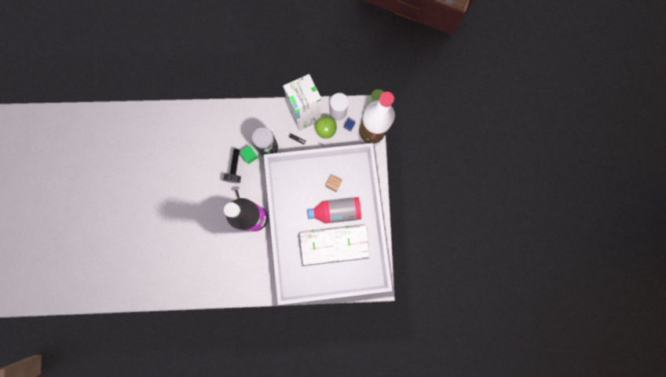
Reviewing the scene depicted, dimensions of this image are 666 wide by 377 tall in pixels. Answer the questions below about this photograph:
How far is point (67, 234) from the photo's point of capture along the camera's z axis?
111.5 cm

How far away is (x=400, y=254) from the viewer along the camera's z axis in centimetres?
207.0

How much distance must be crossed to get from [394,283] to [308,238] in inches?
43.37

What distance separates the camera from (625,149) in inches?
85.96

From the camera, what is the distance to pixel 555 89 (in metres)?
2.218

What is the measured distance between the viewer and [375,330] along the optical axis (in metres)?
2.015

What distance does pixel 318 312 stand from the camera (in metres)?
2.017

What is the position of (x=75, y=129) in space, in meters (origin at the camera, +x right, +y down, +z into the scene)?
(-0.746, -0.170, 1.156)

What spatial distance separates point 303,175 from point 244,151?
7.06 inches

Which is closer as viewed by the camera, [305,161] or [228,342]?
[305,161]

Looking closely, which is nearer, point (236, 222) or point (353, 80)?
point (236, 222)

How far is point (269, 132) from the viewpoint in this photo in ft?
3.450

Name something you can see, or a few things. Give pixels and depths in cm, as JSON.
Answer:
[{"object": "cube", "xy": [334, 183], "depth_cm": 112.0}, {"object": "jar", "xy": [265, 141], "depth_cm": 104.8}, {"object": "bottle", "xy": [337, 210], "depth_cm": 108.0}, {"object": "box", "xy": [303, 101], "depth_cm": 98.9}]

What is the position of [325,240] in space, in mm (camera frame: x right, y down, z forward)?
(-20, 142, 1082)

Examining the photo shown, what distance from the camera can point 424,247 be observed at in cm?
207.8

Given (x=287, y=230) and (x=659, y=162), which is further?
(x=659, y=162)

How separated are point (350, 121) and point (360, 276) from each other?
0.446 metres

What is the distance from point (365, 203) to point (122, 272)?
0.705 metres
